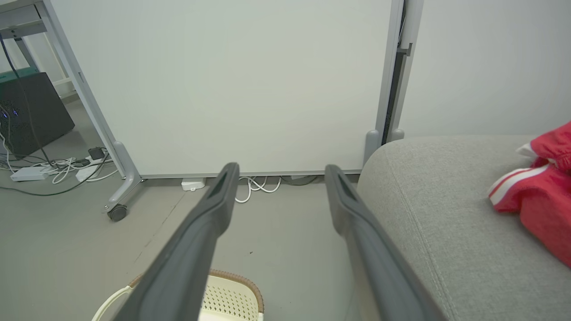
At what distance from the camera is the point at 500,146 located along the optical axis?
1.211 ft

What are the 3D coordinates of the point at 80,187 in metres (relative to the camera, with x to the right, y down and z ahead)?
(-0.971, 0.138, 1.005)

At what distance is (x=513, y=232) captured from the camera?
0.738 feet

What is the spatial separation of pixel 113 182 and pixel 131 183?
242 mm

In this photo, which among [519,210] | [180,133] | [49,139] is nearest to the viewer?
[519,210]

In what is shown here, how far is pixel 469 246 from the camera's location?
0.751 feet

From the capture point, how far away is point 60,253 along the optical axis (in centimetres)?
68.8

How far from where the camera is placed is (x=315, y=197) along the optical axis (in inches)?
32.24

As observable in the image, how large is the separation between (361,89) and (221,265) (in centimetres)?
65.6

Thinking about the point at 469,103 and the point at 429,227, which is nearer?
the point at 429,227

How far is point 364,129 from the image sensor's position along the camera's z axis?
719 mm

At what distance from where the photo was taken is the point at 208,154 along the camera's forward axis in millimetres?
822

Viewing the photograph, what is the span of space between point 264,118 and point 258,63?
0.558 feet

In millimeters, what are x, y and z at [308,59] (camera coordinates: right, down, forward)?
(71, -280, 617)

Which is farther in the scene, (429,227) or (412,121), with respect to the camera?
(412,121)

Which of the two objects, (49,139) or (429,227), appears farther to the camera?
(49,139)

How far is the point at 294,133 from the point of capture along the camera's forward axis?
74.8cm

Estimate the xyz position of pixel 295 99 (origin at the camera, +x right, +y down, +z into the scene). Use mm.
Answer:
(35, -185, 682)

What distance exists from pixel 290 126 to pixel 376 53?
327mm

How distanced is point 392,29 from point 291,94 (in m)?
0.32

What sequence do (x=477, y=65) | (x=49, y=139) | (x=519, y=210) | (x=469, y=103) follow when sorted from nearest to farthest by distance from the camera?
1. (x=519, y=210)
2. (x=477, y=65)
3. (x=469, y=103)
4. (x=49, y=139)

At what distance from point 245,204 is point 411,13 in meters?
0.77

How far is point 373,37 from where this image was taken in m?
0.57
